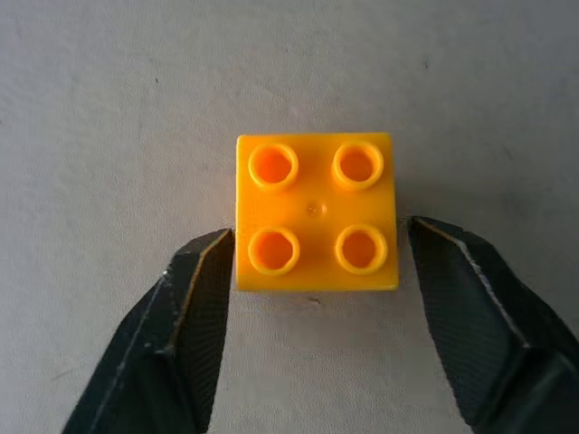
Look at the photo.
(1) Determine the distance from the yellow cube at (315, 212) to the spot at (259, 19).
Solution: Roughly 2.9 inches.
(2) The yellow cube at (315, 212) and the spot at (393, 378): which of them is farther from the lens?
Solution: The spot at (393, 378) lies farther out.
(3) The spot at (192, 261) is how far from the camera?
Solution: The camera is 3.2 inches from the spot at (192, 261).
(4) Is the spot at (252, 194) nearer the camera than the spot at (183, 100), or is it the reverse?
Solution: The spot at (252, 194) is nearer the lens.
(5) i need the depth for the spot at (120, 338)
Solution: I'd say 2.5 inches.
